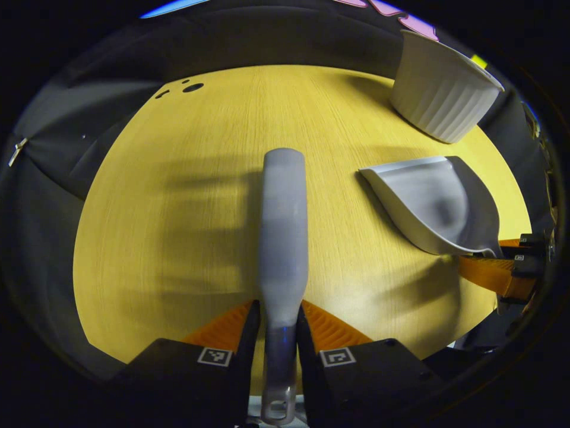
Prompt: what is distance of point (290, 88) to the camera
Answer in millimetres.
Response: Approximately 332 mm

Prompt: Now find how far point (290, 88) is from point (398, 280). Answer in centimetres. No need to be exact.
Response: Approximately 44 cm

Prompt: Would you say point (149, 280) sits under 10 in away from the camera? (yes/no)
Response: Yes

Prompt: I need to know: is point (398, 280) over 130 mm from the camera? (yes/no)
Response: Yes

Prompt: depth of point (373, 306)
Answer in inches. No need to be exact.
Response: Approximately 6 in

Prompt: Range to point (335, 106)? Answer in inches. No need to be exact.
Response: Approximately 12 in

